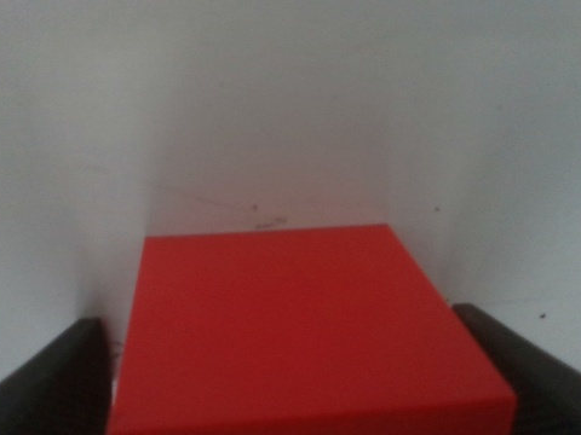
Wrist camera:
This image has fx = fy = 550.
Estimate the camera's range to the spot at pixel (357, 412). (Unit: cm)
7.1 centimeters
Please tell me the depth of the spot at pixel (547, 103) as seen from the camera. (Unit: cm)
10.6 centimeters
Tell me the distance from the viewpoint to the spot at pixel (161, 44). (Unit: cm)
8.9 centimeters
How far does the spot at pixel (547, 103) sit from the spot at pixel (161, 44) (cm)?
7.1 centimeters
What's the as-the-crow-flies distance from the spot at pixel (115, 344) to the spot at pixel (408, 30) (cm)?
8.3 centimeters
